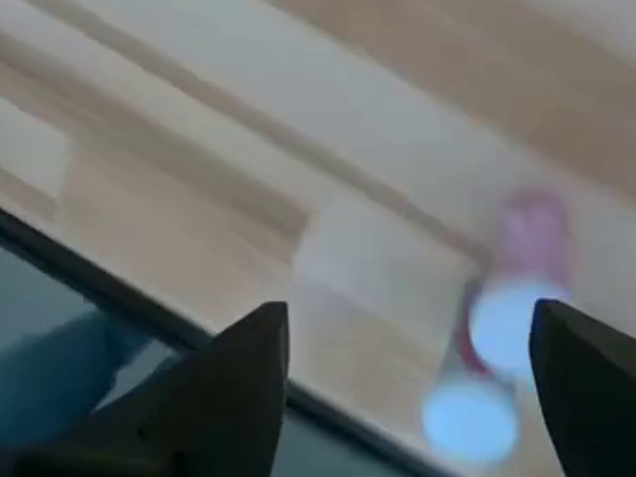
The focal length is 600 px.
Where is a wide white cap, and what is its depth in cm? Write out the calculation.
Location: (470, 409)
Endpoints: (424, 419), (516, 419)
Apparent size = 516 - 424 = 92 px
Real size ≈ 2.5 cm
Depth = focal length · real size / apparent size = 600 · 2.5 / 92 = 16.3 cm
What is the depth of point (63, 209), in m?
0.259
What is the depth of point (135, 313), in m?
0.273
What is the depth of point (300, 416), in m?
0.272
